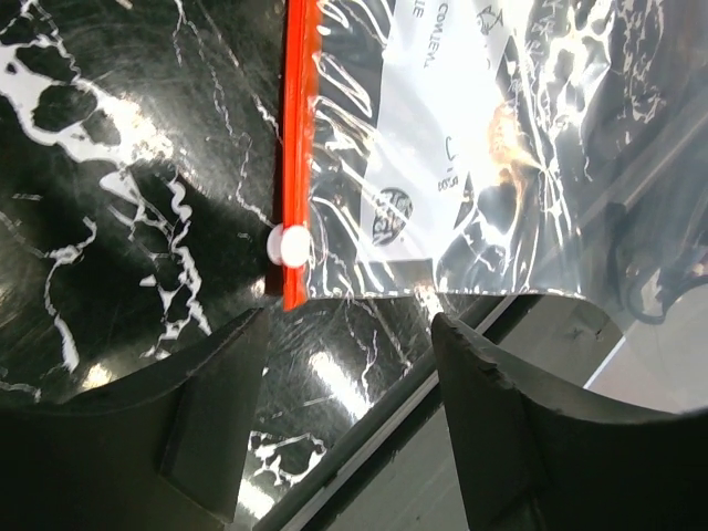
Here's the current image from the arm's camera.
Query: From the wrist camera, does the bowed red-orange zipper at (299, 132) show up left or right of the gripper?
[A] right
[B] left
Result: [B] left
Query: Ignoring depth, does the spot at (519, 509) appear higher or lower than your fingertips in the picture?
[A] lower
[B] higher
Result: [A] lower
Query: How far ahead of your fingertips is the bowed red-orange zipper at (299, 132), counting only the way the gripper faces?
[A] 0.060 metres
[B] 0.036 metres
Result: [A] 0.060 metres
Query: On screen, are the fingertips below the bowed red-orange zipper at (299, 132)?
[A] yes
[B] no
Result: [A] yes
